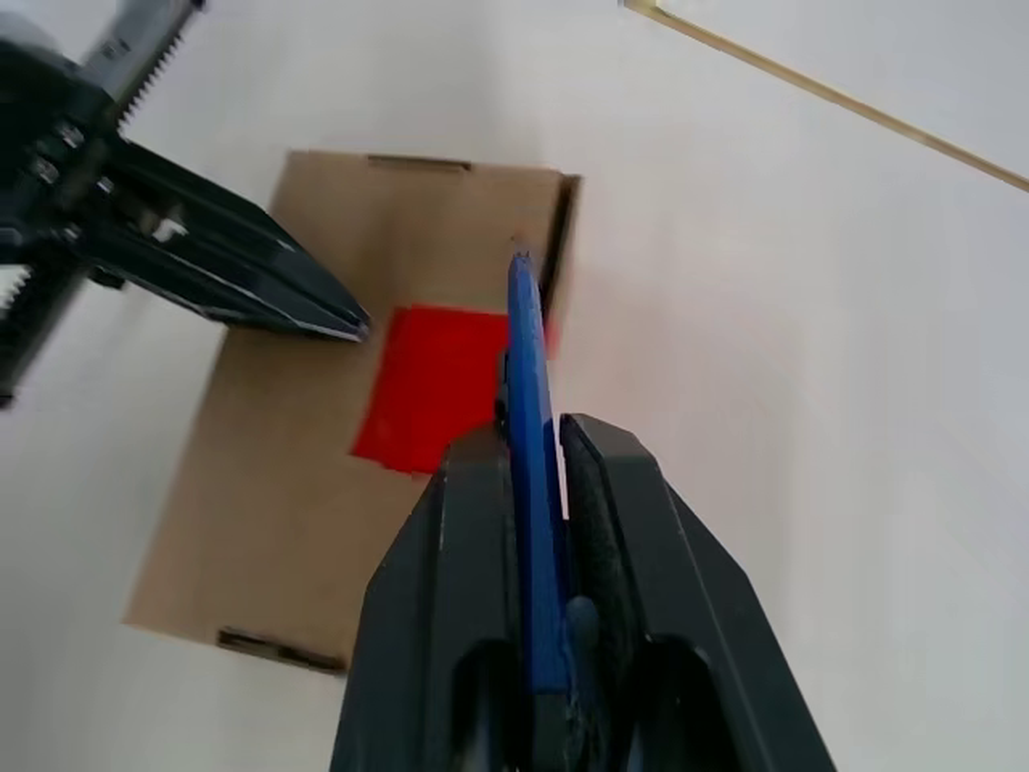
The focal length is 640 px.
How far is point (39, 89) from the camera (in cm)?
13.8
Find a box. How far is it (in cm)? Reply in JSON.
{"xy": [315, 513], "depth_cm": 13.7}
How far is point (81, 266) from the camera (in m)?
0.150
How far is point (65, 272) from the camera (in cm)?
15.1
